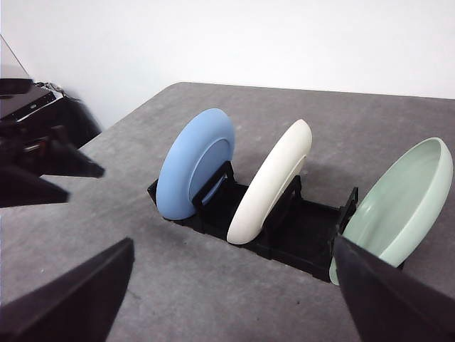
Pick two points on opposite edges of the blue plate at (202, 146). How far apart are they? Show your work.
Physical size ≈ 18.4 cm
Edges: (160, 212), (226, 115)
Size in pixels = sqrt((226 - 160)^2 + (212 - 115)^2) = 117 px
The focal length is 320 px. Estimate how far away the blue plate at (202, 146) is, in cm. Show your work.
Depth = focal length * physical size / size in pixels = 320 * 18.4 / 117 = 50.3 cm
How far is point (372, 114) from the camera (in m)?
0.68
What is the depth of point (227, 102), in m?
0.91
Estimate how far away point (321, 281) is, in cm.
43.2
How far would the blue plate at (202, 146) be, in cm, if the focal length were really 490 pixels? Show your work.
Depth = focal length * physical size / size in pixels = 490 * 18.4 / 117 = 77.1 cm
